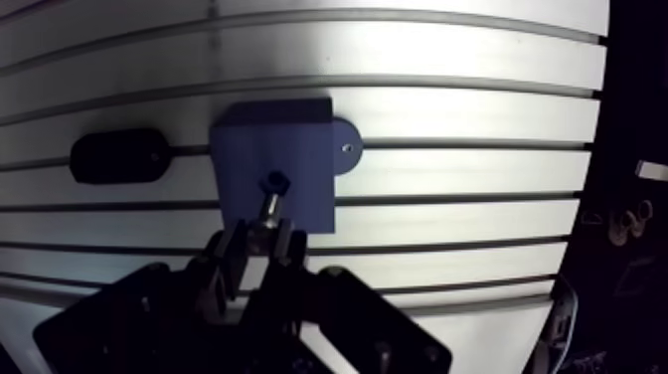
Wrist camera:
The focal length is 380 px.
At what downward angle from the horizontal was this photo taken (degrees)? 65°
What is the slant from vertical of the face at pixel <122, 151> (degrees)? 72°
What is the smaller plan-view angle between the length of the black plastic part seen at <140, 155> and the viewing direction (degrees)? 88°
